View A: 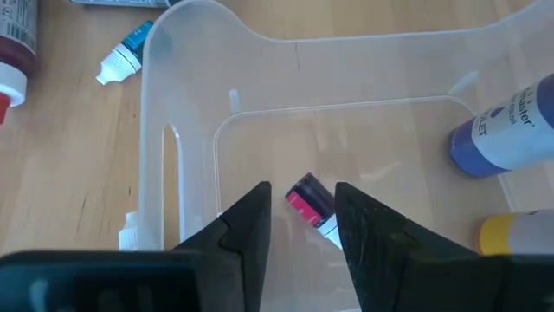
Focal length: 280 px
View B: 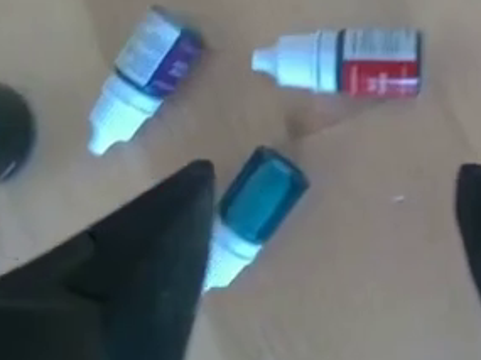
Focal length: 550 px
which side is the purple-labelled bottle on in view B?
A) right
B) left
B
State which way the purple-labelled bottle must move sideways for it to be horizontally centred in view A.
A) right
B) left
B
